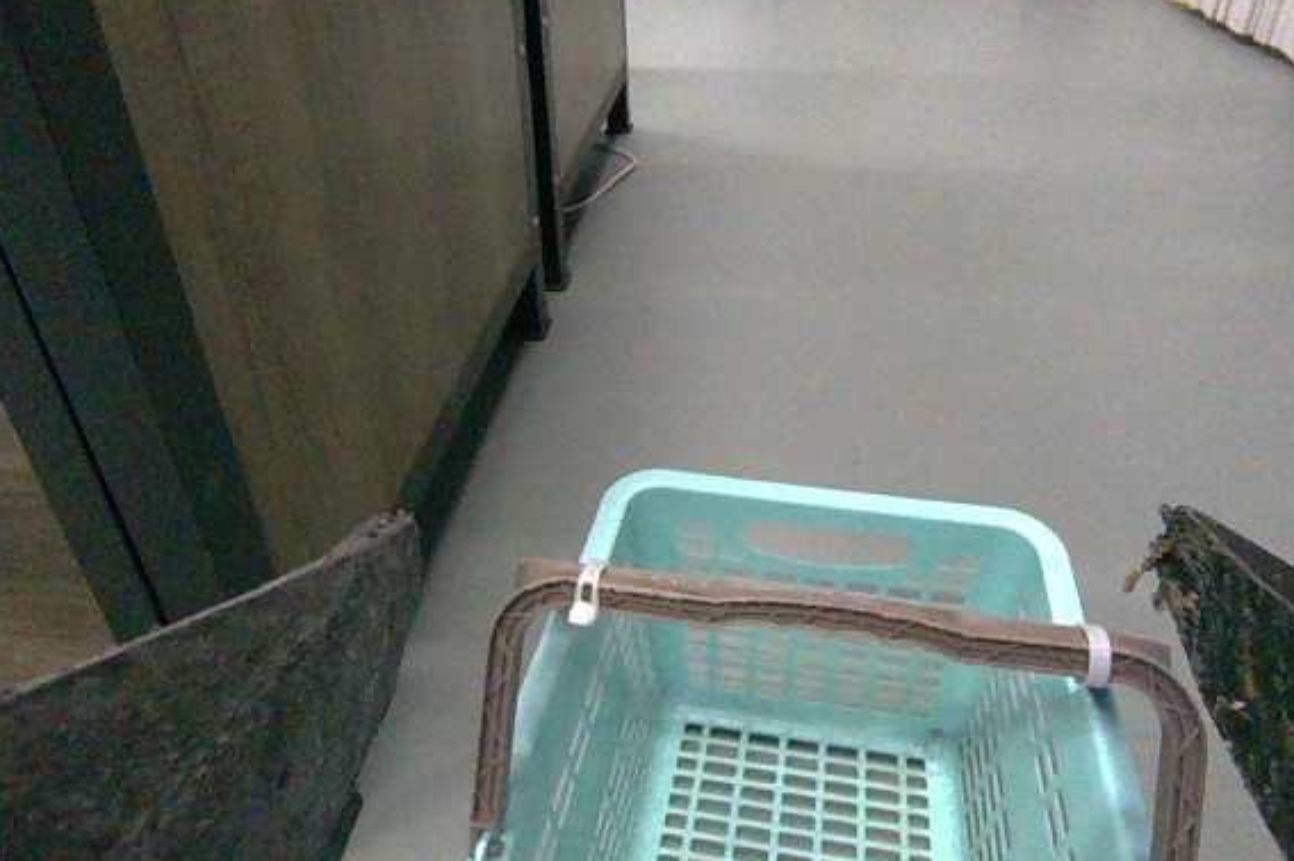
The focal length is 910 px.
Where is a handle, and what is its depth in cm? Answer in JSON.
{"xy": [973, 638], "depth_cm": 34.2}
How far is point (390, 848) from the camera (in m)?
0.553
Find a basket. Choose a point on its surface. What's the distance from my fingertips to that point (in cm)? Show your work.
Where the fingertips would meet: at (779, 514), depth ~ 10.2 cm
Basket: at (766, 718), depth ~ 64.6 cm
Ahead = object depth - fingertip depth = 64.6 - 10.2 = 54.4 cm
Right of the fingertips ~ 4.6 cm
Down from the fingertips ~ 24.5 cm
Straight-line distance = sqrt(ahead**2 + right**2 + down**2) = sqrt(54.4**2 + 4.6**2 + 24.5**2) = 59.8 cm
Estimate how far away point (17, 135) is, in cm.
32.8
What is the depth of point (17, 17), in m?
0.310
